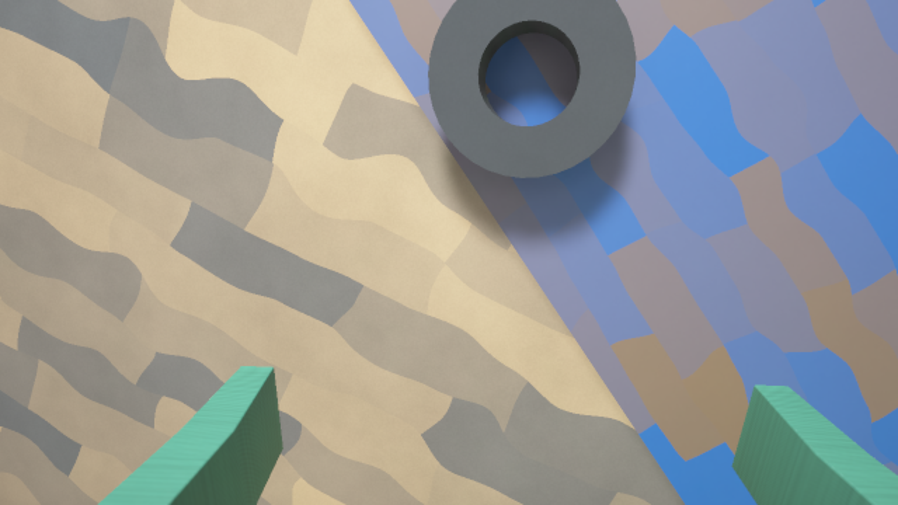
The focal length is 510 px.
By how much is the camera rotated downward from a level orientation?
Around 73°
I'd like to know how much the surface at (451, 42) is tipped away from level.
Around 0°
